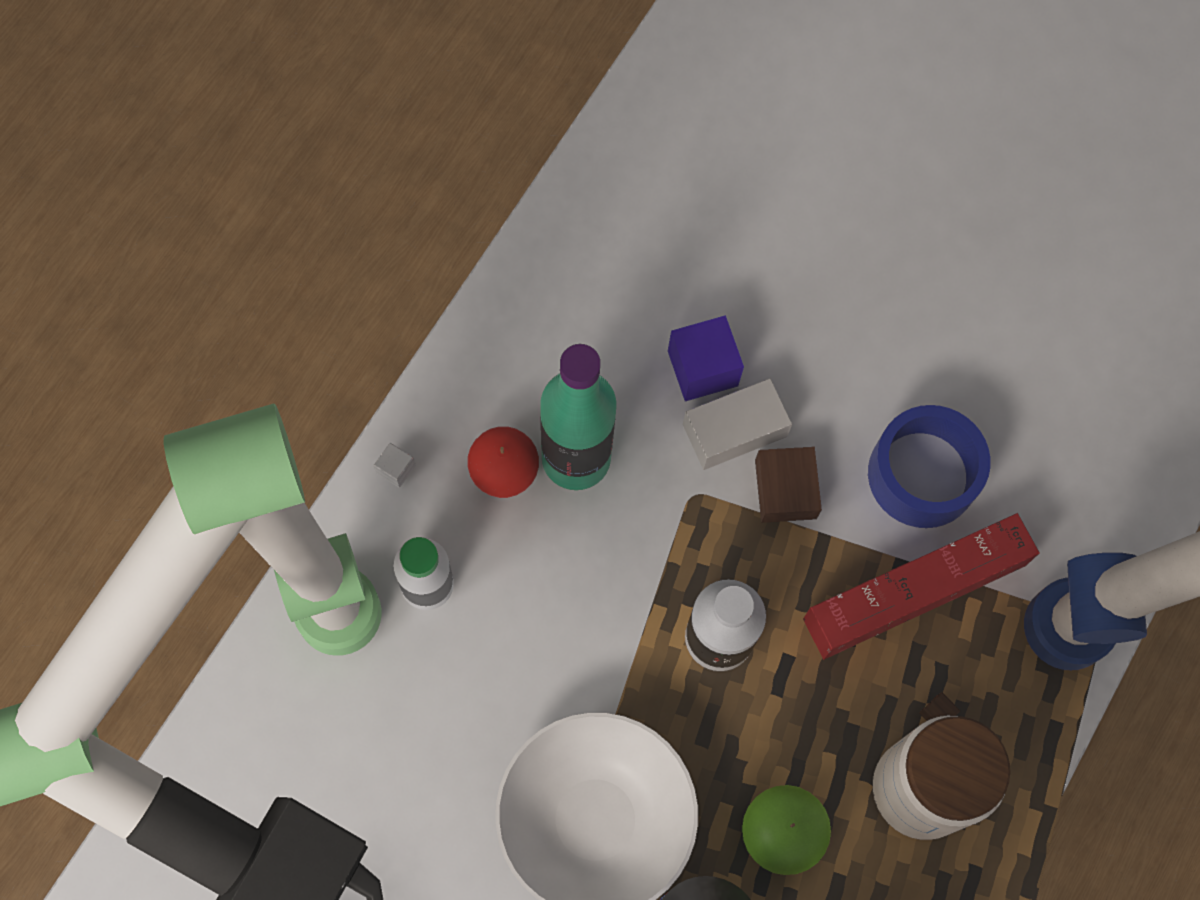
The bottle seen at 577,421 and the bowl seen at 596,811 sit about 1 foot from each other.
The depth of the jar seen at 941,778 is 4 feet.
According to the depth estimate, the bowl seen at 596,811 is 5 feet from the camera.
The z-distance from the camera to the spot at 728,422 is 5 feet.
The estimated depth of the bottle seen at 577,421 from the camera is 4 feet.
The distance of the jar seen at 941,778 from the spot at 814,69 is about 2 feet.
